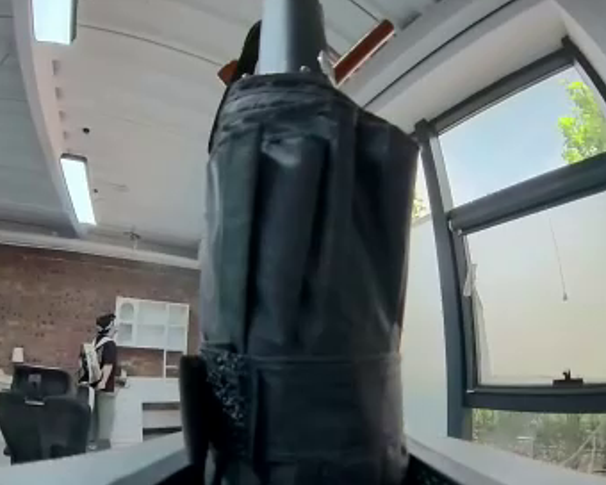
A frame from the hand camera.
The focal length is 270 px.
Quick check: how far is pixel [412, 54] from pixel [86, 279]?
[1] 668 cm
[2] 421 cm
2
Is distance camera to pixel [125, 419] smaller than 500 cm?
[1] Yes
[2] No
1
I'd like the distance from the camera to pixel [434, 211].
[1] 131 cm
[2] 238 cm
1
How much distance separates the camera from pixel [412, 54]?
[1] 124 cm
[2] 61 cm
[3] 14 cm
[4] 30 cm
1
Can you tell if pixel [416, 273] is closer to the camera than pixel [204, 164]?
[1] Yes
[2] No
1
What is the Euclidean distance between pixel [139, 371] and pixel [125, 419]?
[1] 151 cm
[2] 73 cm
2
